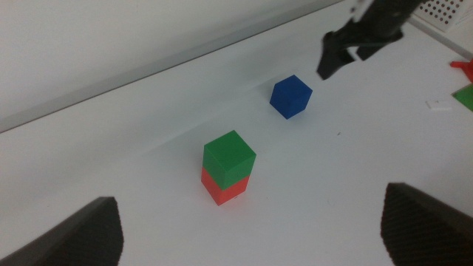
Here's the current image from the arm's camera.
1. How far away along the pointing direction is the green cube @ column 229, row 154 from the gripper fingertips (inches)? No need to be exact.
11
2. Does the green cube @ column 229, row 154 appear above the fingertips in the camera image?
yes
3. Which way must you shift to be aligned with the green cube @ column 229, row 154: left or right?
left
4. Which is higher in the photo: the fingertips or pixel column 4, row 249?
the fingertips
